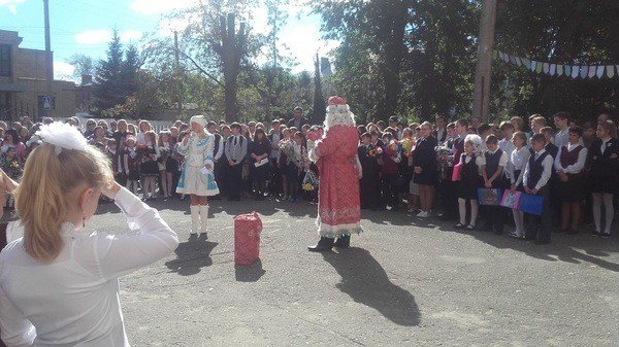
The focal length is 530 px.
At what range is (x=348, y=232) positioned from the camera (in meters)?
7.77

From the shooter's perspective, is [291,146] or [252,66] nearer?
[291,146]

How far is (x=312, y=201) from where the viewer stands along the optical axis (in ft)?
43.9

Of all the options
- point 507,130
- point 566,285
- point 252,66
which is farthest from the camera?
point 252,66

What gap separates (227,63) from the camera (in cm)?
2139

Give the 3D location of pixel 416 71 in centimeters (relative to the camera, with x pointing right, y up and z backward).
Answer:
(445, 426, -2220)

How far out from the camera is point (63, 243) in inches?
75.0

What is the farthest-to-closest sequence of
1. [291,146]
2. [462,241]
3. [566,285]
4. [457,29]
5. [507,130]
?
[457,29]
[291,146]
[507,130]
[462,241]
[566,285]

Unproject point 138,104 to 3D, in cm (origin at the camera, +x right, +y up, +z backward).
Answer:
(-1130, 458, -3525)

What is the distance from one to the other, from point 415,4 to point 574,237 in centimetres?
1495

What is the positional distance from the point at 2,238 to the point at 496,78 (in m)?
21.6

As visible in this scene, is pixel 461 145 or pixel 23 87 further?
pixel 23 87

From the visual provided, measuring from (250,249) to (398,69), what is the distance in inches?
674

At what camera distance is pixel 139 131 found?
14789 mm

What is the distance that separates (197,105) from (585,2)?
26.2 metres

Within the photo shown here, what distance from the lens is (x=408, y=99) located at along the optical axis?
2311cm

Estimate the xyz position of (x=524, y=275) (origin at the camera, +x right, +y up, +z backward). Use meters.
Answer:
(2.66, -1.26, -6.57)

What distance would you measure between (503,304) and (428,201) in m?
5.67

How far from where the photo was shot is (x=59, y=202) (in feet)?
6.07

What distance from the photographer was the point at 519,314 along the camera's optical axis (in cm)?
522

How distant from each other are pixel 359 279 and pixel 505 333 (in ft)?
6.60

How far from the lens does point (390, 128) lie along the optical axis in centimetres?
1308

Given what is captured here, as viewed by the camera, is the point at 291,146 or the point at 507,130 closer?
the point at 507,130
